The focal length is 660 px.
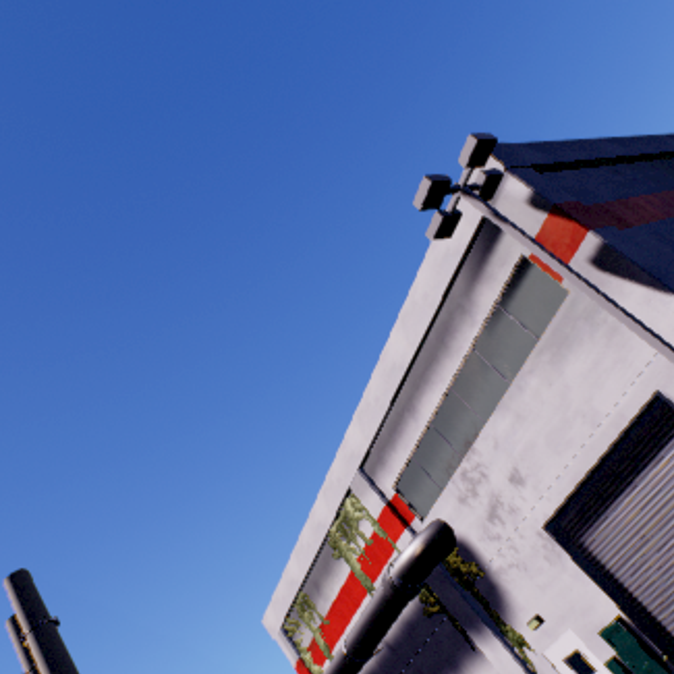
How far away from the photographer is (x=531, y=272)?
15.4m

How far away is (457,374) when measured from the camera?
1783 centimetres

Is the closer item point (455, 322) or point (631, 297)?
point (631, 297)

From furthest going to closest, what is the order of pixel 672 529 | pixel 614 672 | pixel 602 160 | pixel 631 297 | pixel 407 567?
pixel 407 567 > pixel 602 160 > pixel 614 672 > pixel 672 529 > pixel 631 297

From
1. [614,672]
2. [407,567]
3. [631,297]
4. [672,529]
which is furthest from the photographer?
[407,567]

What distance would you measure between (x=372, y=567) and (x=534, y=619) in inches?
263

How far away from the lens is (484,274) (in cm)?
1634

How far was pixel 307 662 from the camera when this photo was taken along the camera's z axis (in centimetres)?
2736

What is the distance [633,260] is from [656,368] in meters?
2.28

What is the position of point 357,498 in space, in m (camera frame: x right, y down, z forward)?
(0.78, 5.47, 22.24)

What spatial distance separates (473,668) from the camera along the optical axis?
19819mm

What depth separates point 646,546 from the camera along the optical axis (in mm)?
14898

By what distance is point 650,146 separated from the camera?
19901 millimetres

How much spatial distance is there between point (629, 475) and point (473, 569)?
233 inches

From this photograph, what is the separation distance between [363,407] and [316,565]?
27.1 ft

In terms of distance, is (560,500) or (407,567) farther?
(407,567)

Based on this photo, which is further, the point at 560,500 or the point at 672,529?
the point at 560,500

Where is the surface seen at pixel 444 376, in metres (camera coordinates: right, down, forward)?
(3.02, 1.10, 18.10)

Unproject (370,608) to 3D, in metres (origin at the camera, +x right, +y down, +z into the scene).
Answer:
(1.14, 8.75, 21.15)

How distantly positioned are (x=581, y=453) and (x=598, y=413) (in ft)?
3.74

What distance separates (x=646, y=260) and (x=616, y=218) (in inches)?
87.0

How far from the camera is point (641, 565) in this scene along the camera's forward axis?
49.5 feet

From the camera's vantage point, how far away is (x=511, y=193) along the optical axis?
592 inches
